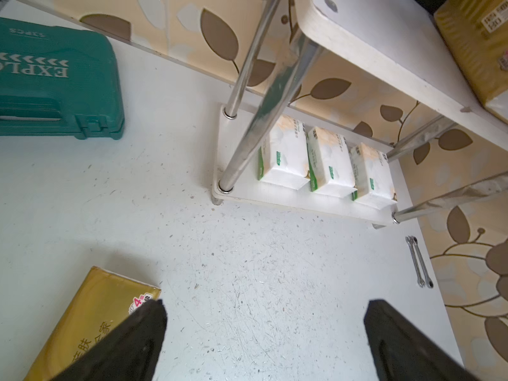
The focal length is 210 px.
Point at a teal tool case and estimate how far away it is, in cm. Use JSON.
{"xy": [42, 77], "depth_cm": 31.9}
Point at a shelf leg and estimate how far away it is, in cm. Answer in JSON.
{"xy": [304, 50], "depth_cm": 16.8}
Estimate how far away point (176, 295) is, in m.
0.339
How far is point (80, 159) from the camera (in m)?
0.351
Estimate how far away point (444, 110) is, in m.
0.208
